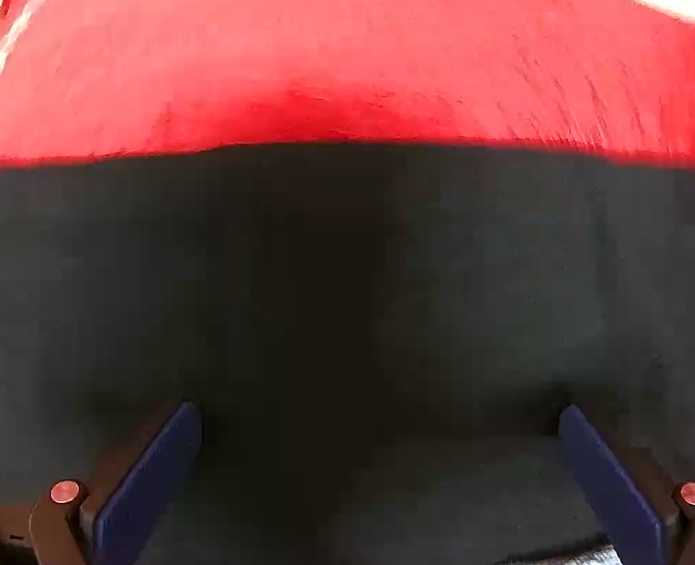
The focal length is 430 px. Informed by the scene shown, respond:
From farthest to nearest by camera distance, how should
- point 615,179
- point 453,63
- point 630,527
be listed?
point 453,63
point 615,179
point 630,527

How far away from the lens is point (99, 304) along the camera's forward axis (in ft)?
0.411

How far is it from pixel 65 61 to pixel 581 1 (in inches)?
10.95

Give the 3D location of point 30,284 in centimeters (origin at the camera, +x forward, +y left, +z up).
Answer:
(12.9, 11.9, -0.1)

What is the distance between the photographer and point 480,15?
15.8 centimetres

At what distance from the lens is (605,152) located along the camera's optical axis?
0.132 meters

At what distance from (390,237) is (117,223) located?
0.305 ft

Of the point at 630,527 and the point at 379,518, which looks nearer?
the point at 630,527

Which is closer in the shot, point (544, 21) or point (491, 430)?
point (491, 430)

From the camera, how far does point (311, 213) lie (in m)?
0.129

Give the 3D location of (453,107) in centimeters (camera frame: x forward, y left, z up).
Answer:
(14.1, -3.7, 6.2)

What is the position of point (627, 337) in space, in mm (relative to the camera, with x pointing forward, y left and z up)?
(110, -85, -17)

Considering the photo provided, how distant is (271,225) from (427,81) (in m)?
0.079

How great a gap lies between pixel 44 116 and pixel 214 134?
10.8cm

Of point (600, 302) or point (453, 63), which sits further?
point (453, 63)

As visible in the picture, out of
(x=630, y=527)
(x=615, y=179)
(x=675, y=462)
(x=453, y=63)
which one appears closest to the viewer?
(x=630, y=527)

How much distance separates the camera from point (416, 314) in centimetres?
11.8

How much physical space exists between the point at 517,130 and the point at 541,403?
0.092 metres

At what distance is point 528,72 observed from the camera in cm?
14.6

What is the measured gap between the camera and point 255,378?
11.6 centimetres

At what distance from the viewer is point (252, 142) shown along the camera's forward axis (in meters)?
0.141

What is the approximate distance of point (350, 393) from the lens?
0.373 ft

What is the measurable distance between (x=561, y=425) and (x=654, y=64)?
177mm
